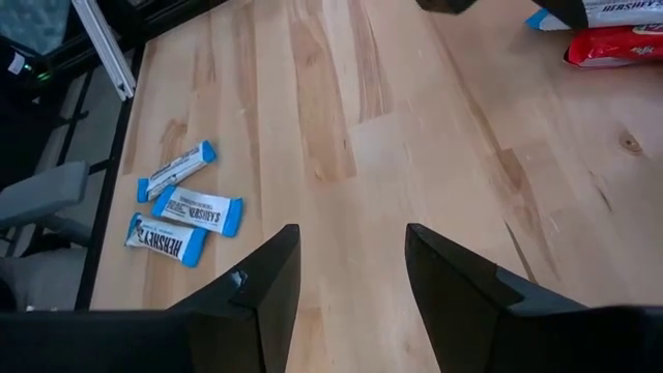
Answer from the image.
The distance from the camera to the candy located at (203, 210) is 29.3 centimeters.
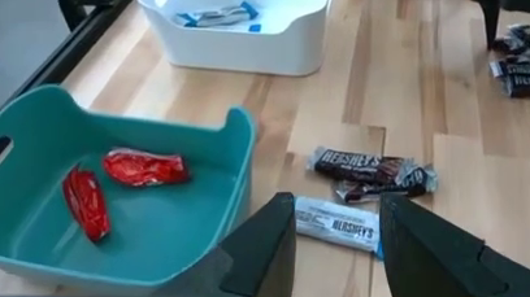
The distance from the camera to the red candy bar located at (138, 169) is 35.3 centimeters.
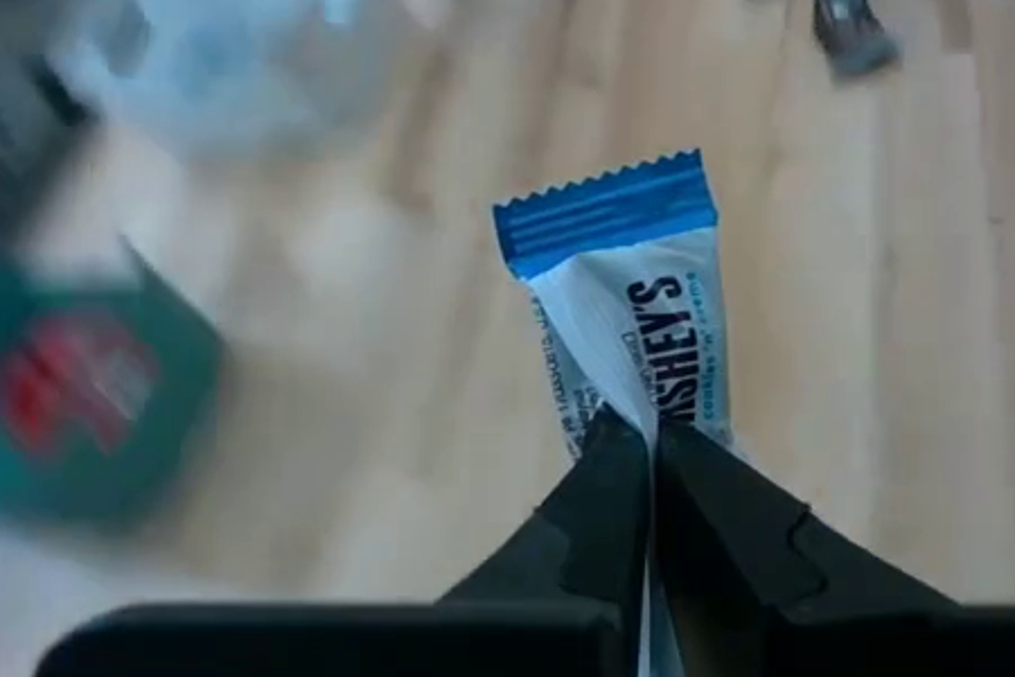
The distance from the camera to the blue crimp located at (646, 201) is 10.2 centimeters.
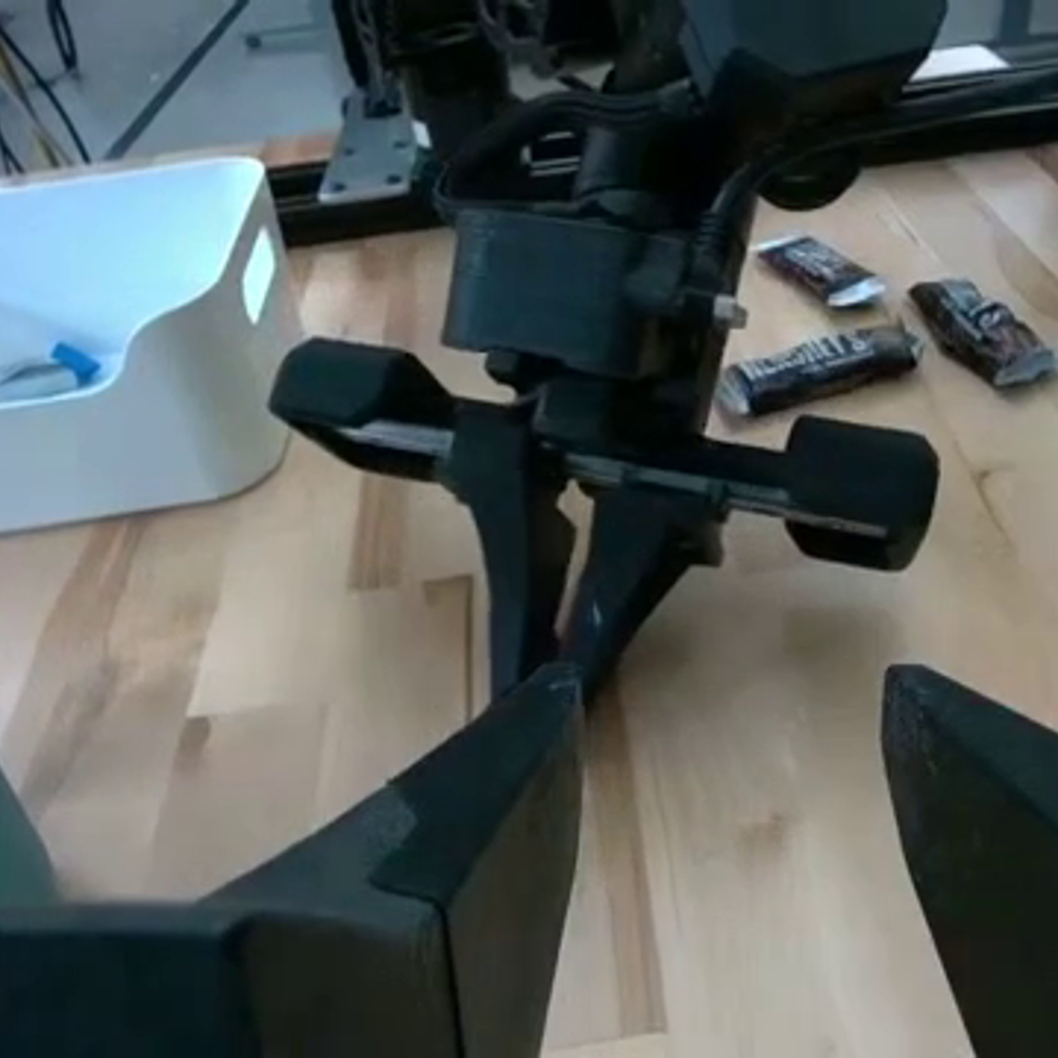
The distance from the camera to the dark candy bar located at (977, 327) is 37.9 centimeters.
